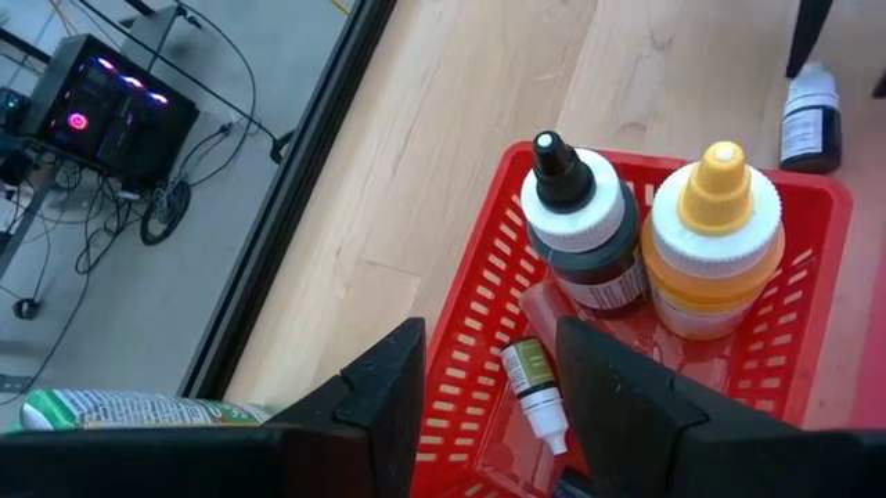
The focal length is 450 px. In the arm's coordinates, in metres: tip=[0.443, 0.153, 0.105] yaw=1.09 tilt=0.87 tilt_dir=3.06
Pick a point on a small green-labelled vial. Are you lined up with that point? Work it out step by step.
Small green-labelled vial: pixel (533, 394)
Going straight down, the gripper lands at: (570, 386)
Offset right in the image ≈ -0.011 m
Offset up in the image ≈ -0.005 m
Image right, in the arm's axes = (cos(yaw), sin(yaw)) = (cos(1.09), sin(1.09)) = (0.462, 0.887)
Image up, in the arm's axes = (-sin(yaw), cos(yaw)) = (-0.887, 0.462)
Move = offset right × image right + offset up × image up = -0.011 × (0.462, 0.887) + (-0.005) × (-0.887, 0.462) = (-0.001, -0.012) m
Goal = tip + move = (0.443, 0.153) + (-0.001, -0.012) = (0.442, 0.141) m
Length of the move = √((-0.001)² + (-0.012)²) = 0.012 m
Lined up (within 0.02 m)? 0.012 < 0.02, so yes
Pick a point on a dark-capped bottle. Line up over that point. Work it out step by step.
Dark-capped bottle: pixel (582, 237)
Going straight down, the gripper lands at: (570, 386)
Offset right in the image ≈ 0.024 m
Offset up in the image ≈ 0.025 m
Image right, in the arm's axes = (cos(yaw), sin(yaw)) = (cos(1.09), sin(1.09)) = (0.462, 0.887)
Image up, in the arm's axes = (-sin(yaw), cos(yaw)) = (-0.887, 0.462)
Move = offset right × image right + offset up × image up = 0.024 × (0.462, 0.887) + 0.025 × (-0.887, 0.462) = (-0.011, 0.033) m
Goal = tip + move = (0.443, 0.153) + (-0.011, 0.033) = (0.432, 0.186) m
Length of the move = √((-0.011)² + 0.033²) = 0.035 m
Lined up before the move (within 0.02 m)? 0.035 ≥ 0.02, so no
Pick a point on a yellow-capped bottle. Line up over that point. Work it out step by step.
Yellow-capped bottle: pixel (717, 237)
Going straight down, the gripper lands at: (570, 386)
Offset right in the image ≈ 0.054 m
Offset up in the image ≈ 0.017 m
Image right, in the arm's axes = (cos(yaw), sin(yaw)) = (cos(1.09), sin(1.09)) = (0.462, 0.887)
Image up, in the arm's axes = (-sin(yaw), cos(yaw)) = (-0.887, 0.462)
Move = offset right × image right + offset up × image up = 0.054 × (0.462, 0.887) + 0.017 × (-0.887, 0.462) = (0.010, 0.056) m
Goal = tip + move = (0.443, 0.153) + (0.010, 0.056) = (0.453, 0.209) m
Length of the move = √(0.010² + 0.056²) = 0.057 m
Lined up before the move (within 0.02 m)? 0.057 ≥ 0.02, so no
